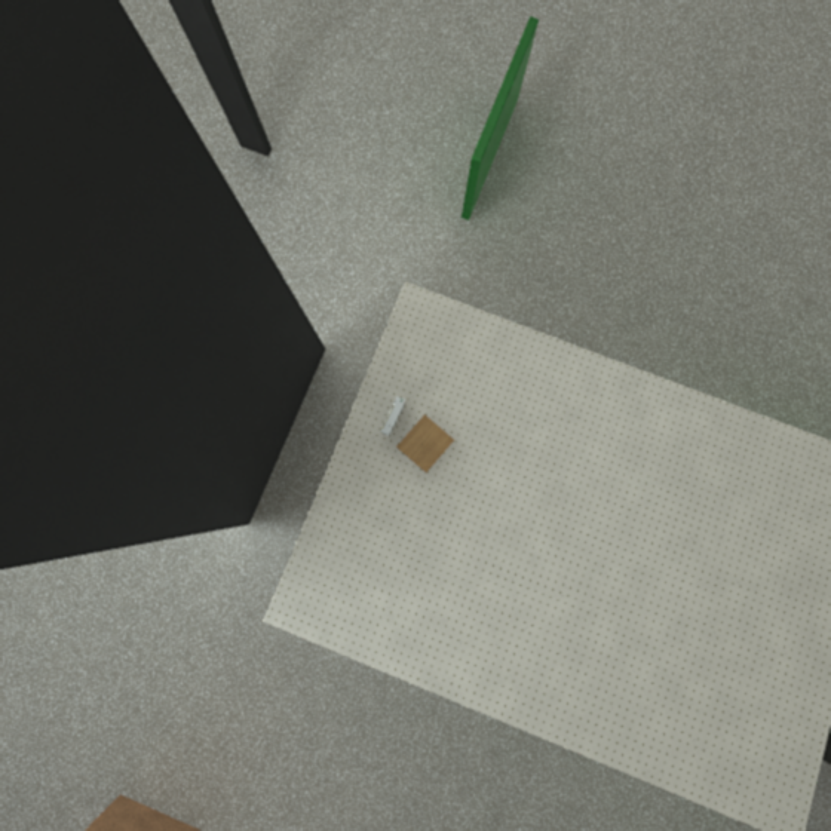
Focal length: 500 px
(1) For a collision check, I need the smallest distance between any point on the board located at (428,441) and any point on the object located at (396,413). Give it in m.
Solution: 0.023 m
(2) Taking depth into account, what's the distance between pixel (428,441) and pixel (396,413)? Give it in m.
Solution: 0.080 m
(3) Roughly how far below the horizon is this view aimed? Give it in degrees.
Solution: 81°
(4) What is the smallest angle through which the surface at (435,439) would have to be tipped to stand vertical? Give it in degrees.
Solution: 89°
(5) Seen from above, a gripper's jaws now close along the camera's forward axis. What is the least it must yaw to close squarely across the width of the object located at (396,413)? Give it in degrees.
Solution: 64°
